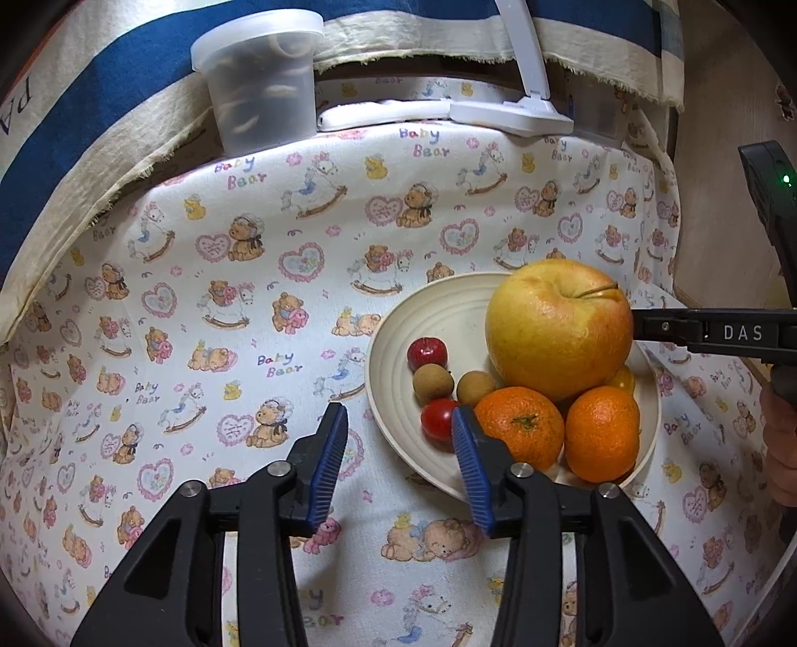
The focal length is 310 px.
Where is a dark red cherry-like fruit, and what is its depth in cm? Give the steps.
Pixel: (427, 352)
Edges: (407, 355), (447, 351)
Size in the image = sqrt((447 - 407)^2 + (355 - 351)^2) = 40 px
Real size ≈ 2.5 cm
Distance = focal length * real size / size in the image = 310 * 2.5 / 40 = 19.4 cm
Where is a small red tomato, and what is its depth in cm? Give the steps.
Pixel: (439, 418)
Edges: (433, 440), (440, 398)
Size in the image = sqrt((440 - 433)^2 + (440 - 398)^2) = 43 px
Real size ≈ 2.3 cm
Distance = focal length * real size / size in the image = 310 * 2.3 / 43 = 16.6 cm
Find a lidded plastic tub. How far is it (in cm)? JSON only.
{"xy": [262, 85], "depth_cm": 14.2}
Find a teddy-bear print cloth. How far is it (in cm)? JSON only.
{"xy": [199, 299], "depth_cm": 21.5}
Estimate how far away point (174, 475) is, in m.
0.14
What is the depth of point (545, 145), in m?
0.21
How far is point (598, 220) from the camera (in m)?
0.27
